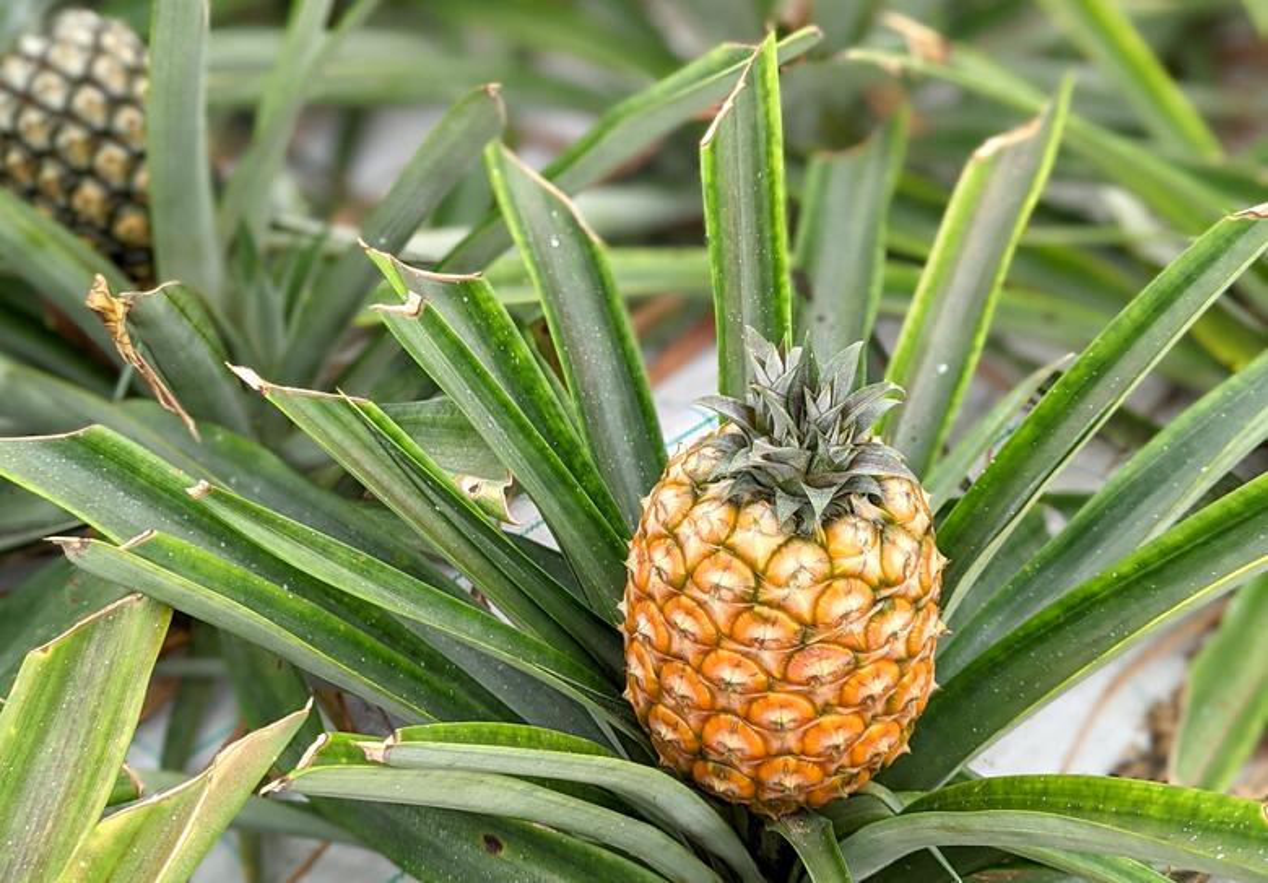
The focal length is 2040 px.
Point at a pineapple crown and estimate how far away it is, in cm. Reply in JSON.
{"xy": [803, 434], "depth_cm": 75.5}
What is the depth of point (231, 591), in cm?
77.1
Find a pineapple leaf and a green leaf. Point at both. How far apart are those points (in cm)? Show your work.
Pineapple leaf: at (416, 602), depth ≈ 77.7 cm
Green leaf: at (283, 625), depth ≈ 78.2 cm
Offset in the image plane ≈ 5.2 cm
Depth offset = 78.2 - 77.7 = 0.5 cm
Total distance = √(offset in the image plane² + depth offset²) = √(5.2² + 0.5²) = 5.2 cm
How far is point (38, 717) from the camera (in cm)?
77.7
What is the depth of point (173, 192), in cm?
100.1
